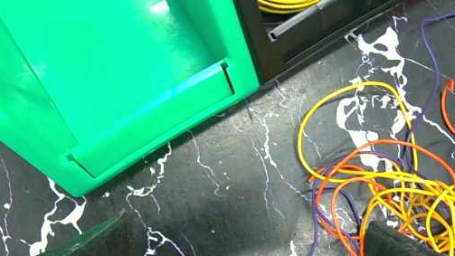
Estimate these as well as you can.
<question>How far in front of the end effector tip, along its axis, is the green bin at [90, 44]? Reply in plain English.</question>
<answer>About 0.133 m, forward only.</answer>
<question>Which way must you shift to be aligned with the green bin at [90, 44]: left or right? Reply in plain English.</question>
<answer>That's left.</answer>
